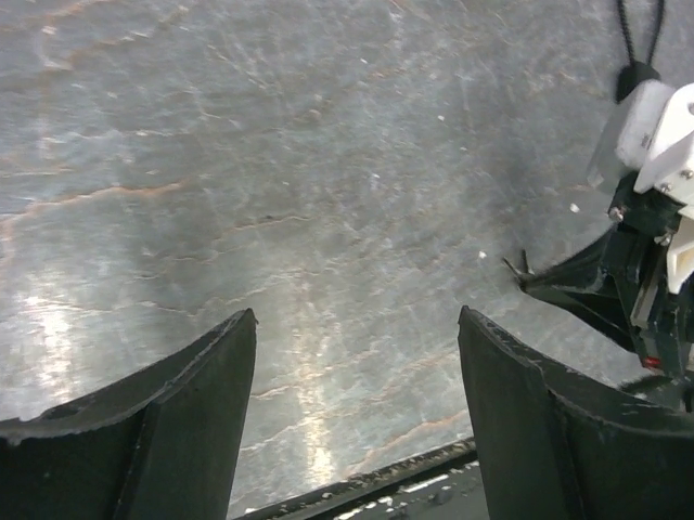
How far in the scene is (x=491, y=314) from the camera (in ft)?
1.069

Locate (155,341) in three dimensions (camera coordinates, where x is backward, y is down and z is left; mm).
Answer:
(-241, 41, 97)

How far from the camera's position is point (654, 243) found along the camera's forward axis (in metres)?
0.205

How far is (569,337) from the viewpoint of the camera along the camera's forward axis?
0.357 m

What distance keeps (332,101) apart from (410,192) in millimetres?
74

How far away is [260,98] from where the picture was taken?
0.857 feet

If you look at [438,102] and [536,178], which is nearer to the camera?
[438,102]

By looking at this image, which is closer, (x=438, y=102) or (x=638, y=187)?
(x=638, y=187)

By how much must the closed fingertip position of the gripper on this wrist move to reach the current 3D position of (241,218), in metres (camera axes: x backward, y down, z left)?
(-0.108, -0.042, 0.061)

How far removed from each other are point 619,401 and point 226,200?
0.216 m

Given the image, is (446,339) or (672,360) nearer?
(672,360)

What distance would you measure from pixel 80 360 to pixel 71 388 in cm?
1.4

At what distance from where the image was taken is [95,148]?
23.0 centimetres

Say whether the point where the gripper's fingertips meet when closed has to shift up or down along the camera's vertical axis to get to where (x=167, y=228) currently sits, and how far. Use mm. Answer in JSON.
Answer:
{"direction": "up", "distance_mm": 35}

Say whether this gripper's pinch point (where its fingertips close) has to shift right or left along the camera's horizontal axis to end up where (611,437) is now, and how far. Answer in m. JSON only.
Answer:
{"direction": "right", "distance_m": 0.030}

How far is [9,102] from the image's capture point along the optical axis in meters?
0.216

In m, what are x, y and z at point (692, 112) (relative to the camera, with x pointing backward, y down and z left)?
(-0.164, -0.054, -0.125)

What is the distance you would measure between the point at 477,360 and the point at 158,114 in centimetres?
20.2

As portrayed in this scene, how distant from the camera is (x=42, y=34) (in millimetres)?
221

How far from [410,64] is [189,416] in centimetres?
26.9

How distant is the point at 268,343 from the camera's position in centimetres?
26.3

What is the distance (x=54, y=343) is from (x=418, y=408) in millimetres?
207

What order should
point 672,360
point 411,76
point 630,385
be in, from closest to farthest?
point 672,360 < point 411,76 < point 630,385

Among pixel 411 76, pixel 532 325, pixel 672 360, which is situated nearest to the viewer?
pixel 672 360

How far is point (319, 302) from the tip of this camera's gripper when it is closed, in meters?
0.128

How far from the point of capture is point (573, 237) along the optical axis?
35.8 cm

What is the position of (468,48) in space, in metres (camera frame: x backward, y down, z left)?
(-0.317, -0.145, -0.084)
